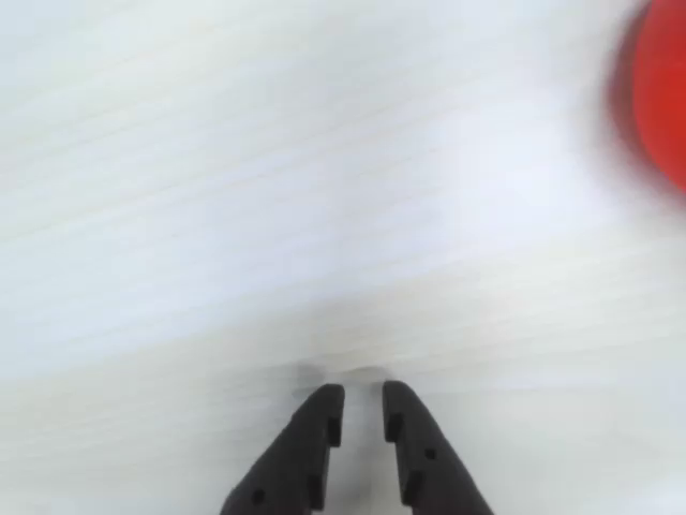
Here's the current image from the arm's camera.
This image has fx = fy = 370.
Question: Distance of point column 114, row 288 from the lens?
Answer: Approximately 14.7 cm

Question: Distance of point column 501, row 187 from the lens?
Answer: Approximately 12.4 cm

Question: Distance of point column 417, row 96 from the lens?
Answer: Approximately 12.6 cm

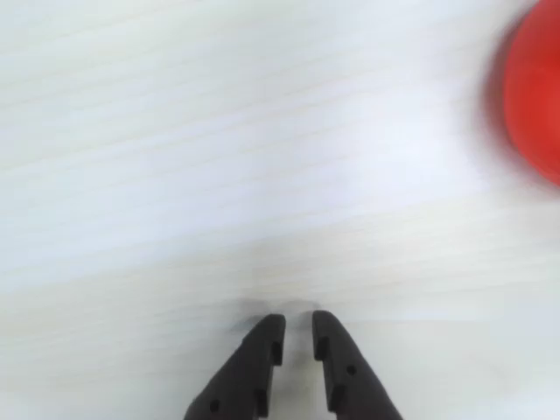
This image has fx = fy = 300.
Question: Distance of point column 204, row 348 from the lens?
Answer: Approximately 13.5 cm

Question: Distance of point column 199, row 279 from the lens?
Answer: Approximately 13.5 cm

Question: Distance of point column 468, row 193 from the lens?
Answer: Approximately 12.4 cm

